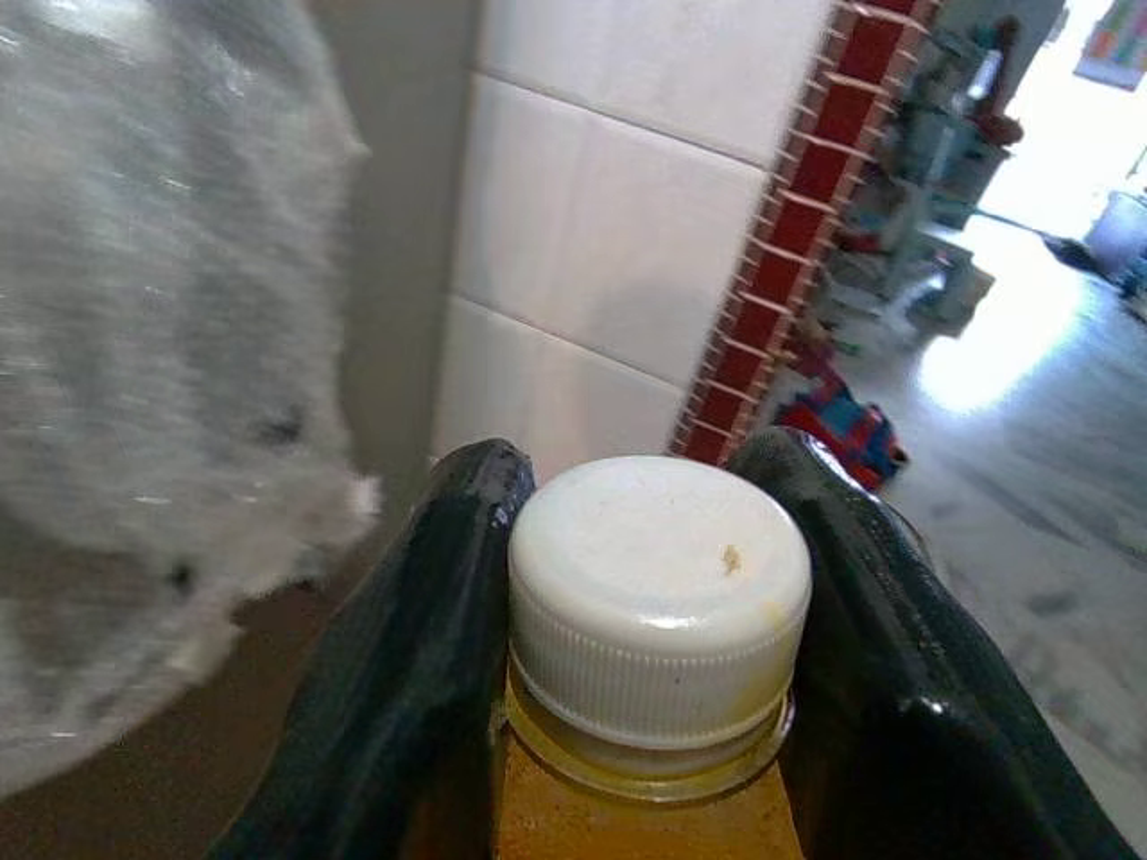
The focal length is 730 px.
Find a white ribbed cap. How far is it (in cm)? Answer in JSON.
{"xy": [658, 572], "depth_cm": 6.4}
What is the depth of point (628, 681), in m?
0.061
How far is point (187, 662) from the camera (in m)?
0.357
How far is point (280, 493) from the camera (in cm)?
33.9
